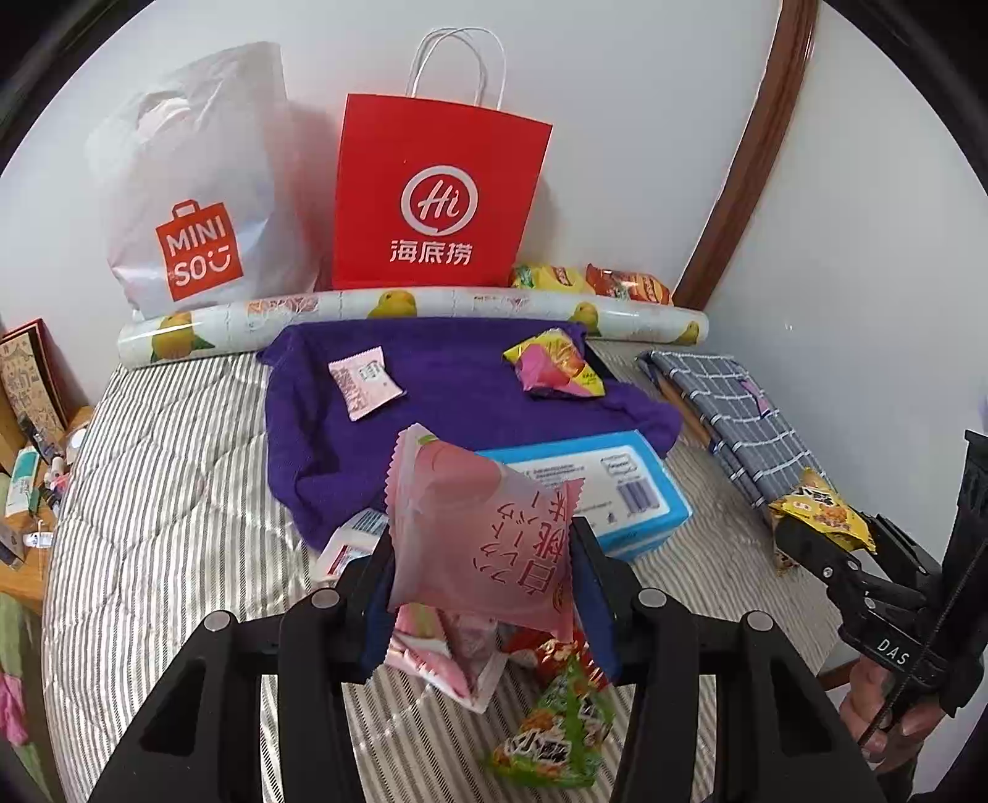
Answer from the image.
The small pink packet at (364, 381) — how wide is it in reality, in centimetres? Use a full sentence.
A grasp on the small pink packet at (364, 381) requires a jaw opening of about 4.4 cm.
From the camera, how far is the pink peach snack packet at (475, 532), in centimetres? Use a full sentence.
The camera is separated from the pink peach snack packet at (475, 532) by 10.0 cm.
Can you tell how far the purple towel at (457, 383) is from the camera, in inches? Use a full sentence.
Measured from the camera, the purple towel at (457, 383) is 14.9 in away.
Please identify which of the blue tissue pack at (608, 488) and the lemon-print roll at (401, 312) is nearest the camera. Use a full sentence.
Of the blue tissue pack at (608, 488) and the lemon-print roll at (401, 312), the one in front from the camera's view is the blue tissue pack.
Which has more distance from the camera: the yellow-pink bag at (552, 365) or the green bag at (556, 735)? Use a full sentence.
Depth comparison of the green bag at (556, 735) and the yellow-pink bag at (552, 365): the farther is the yellow-pink bag.
